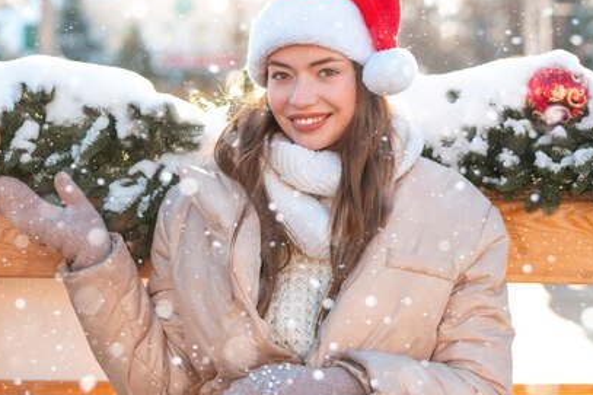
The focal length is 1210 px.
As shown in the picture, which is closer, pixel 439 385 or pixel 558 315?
pixel 439 385

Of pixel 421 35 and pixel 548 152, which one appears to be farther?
pixel 421 35

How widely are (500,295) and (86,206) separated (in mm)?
1038

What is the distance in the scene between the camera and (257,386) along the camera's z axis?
255 cm

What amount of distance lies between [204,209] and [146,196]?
1.15 ft

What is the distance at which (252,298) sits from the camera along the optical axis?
111 inches

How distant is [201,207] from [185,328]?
0.30 metres

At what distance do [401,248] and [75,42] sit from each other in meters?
23.4

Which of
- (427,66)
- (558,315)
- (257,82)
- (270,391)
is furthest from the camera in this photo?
(427,66)

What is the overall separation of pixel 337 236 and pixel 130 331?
1.79 ft

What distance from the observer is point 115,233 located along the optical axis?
9.93 feet

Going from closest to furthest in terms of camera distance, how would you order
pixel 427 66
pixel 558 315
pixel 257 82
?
pixel 257 82
pixel 558 315
pixel 427 66

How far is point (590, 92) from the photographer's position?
11.3 feet

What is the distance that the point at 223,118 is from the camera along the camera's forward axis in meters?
3.51

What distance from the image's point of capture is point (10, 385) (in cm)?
362

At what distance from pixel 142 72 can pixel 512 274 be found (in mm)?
21065

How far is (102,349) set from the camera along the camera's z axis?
2900 mm

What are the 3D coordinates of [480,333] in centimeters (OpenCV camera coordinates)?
(43, 32, 286)

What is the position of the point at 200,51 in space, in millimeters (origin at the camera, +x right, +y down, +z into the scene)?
(-1909, -2892, 23953)

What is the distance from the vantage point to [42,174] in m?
3.30

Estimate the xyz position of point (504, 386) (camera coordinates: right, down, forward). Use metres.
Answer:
(0.49, 0.44, 2.84)

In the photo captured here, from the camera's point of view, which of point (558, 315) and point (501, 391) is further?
point (558, 315)

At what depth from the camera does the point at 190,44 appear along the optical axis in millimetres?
22857
